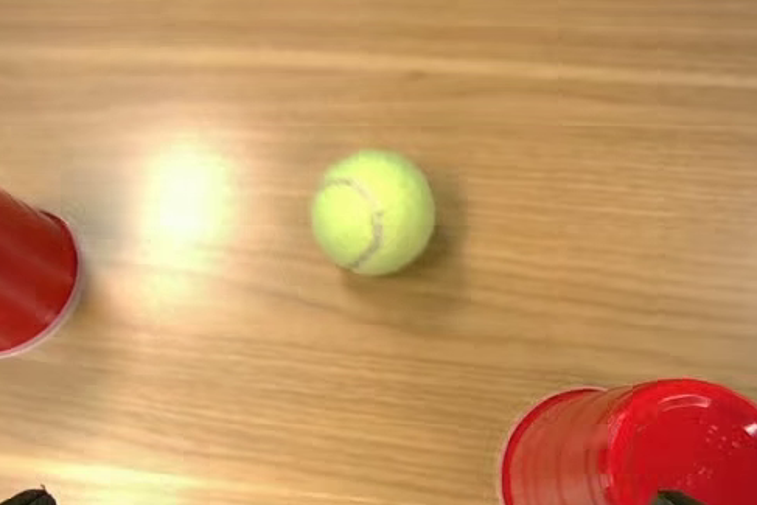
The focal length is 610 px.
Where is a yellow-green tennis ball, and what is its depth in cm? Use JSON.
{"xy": [372, 213], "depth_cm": 29.1}
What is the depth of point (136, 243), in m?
0.365
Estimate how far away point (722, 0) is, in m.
0.387
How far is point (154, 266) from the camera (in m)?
0.359
